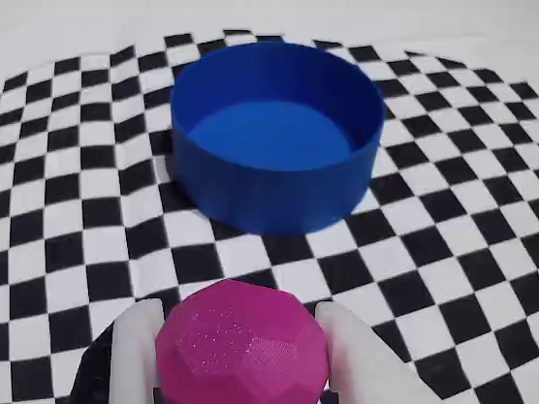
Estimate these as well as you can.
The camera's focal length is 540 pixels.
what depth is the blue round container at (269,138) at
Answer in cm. 28.0 centimetres.
